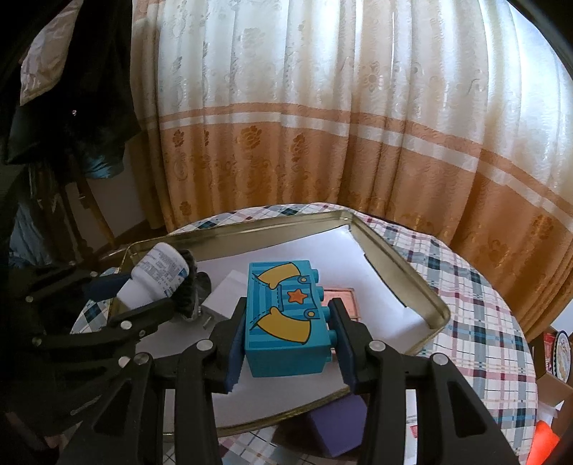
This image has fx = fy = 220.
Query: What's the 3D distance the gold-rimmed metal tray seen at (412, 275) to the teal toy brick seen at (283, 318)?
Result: 16.7 cm
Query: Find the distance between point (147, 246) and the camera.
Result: 21.0 cm
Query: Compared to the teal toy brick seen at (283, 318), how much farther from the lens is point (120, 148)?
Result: 52.7 cm
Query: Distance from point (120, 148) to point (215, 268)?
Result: 82.4 cm
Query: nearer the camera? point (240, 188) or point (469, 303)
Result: Point (469, 303)
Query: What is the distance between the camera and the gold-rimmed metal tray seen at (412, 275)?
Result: 20.3 cm
